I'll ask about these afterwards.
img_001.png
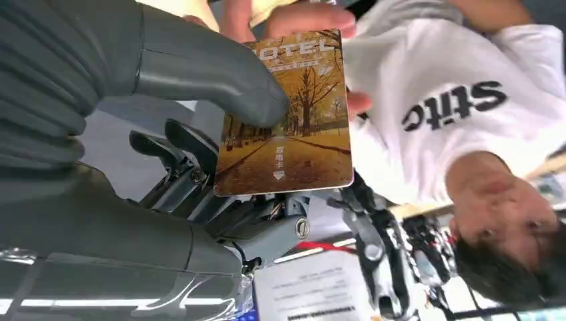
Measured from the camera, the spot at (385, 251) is 171 cm away.
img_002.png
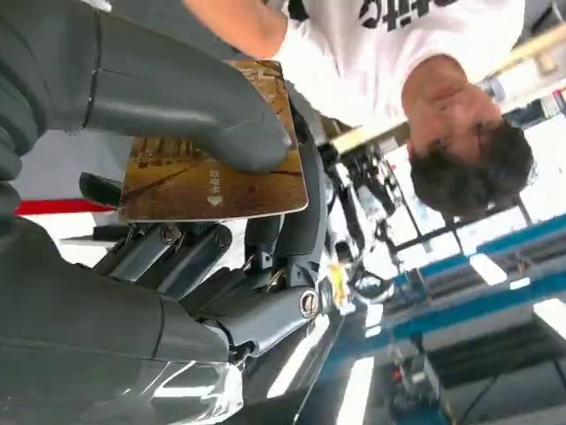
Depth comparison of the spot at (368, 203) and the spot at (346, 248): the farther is the spot at (368, 203).
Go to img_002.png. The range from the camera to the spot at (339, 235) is 196 cm.
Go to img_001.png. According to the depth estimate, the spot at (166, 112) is 194 cm from the camera.
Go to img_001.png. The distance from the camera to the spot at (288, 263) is 897 cm.
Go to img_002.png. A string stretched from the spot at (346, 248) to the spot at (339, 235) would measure 9 cm.
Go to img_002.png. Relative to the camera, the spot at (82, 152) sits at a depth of 136 cm.
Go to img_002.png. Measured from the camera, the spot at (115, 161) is 136 cm away.
